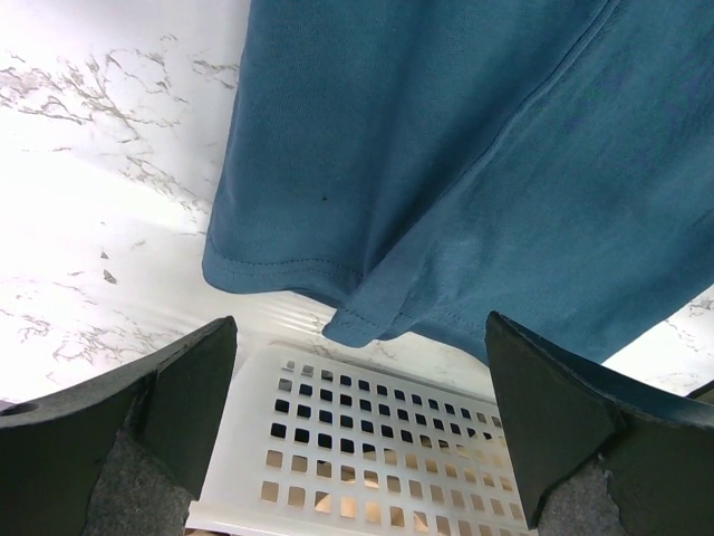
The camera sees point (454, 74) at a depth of 13.7 cm.
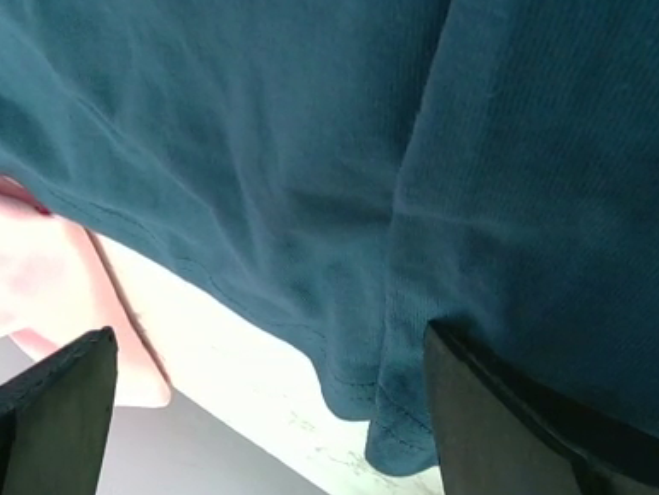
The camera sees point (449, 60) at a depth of 9.1 cm.
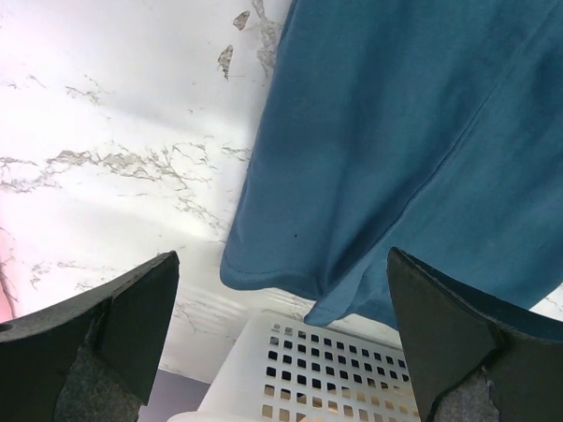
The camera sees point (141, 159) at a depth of 22.5 cm.
